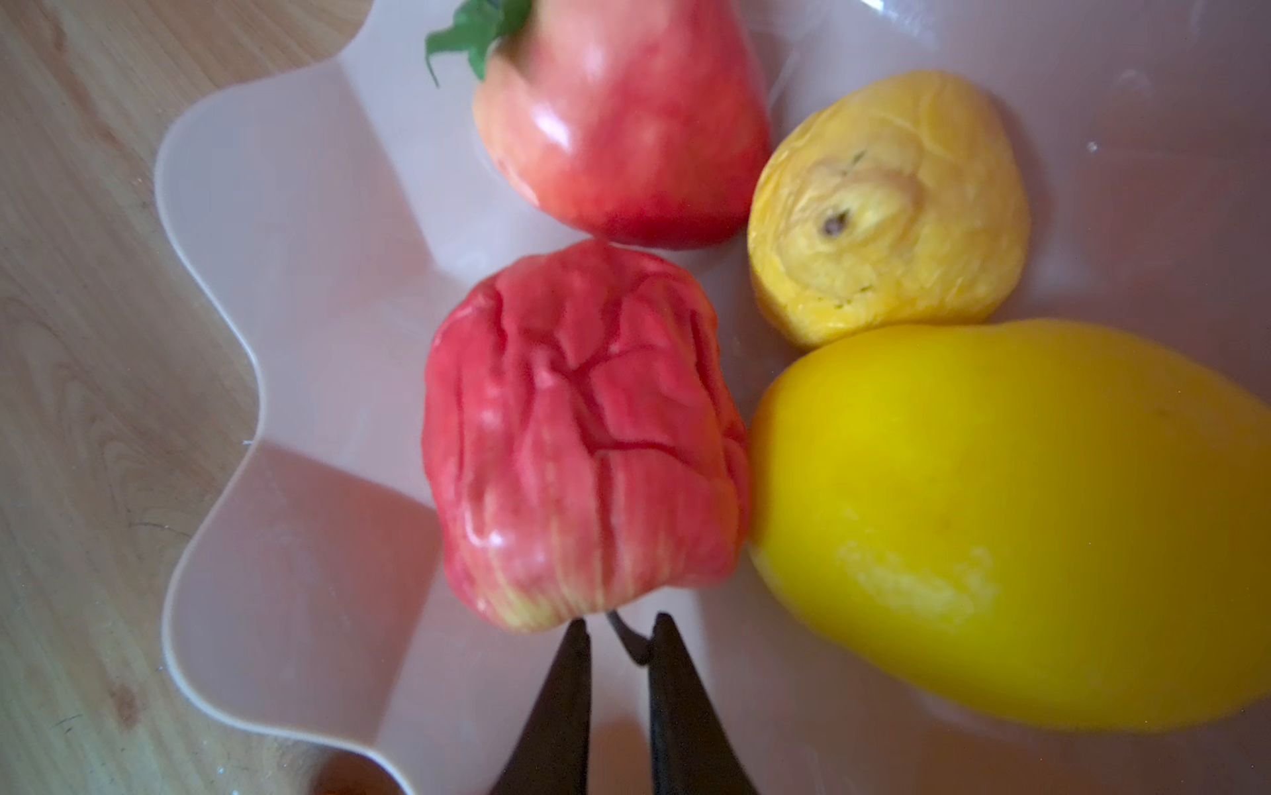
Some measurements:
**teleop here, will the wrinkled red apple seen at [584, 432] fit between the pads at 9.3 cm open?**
yes

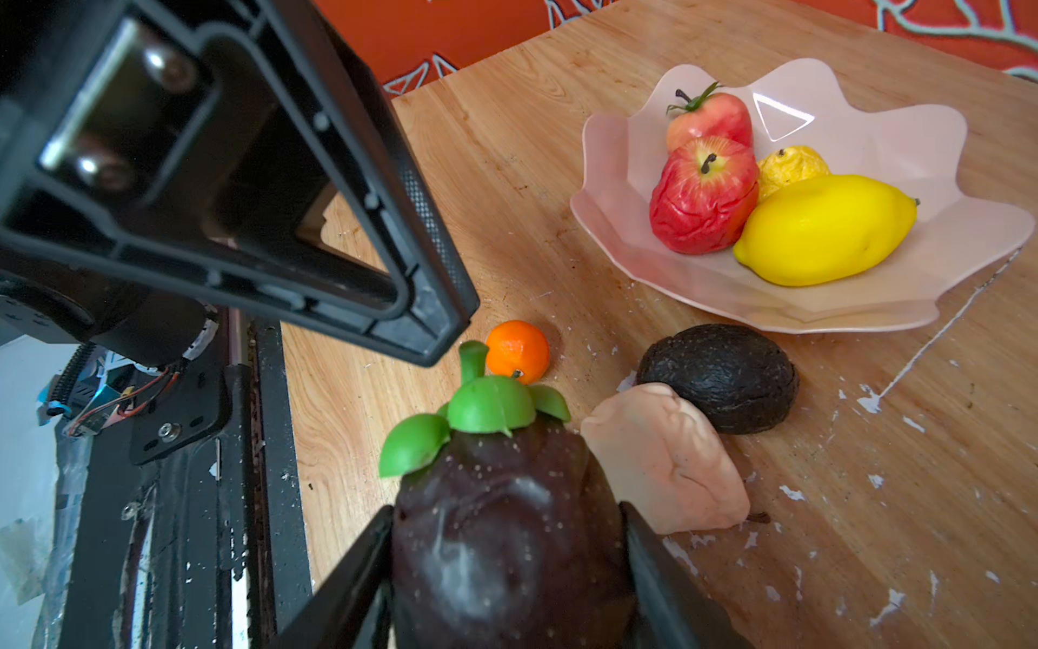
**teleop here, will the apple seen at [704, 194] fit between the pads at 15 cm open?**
yes

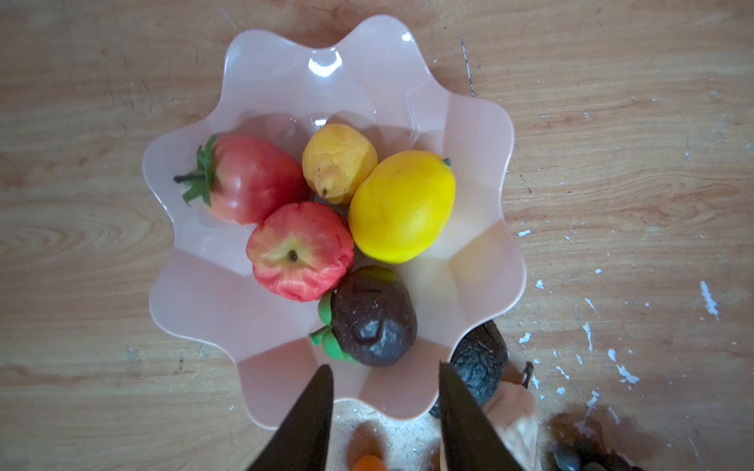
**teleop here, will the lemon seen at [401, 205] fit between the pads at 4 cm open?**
no

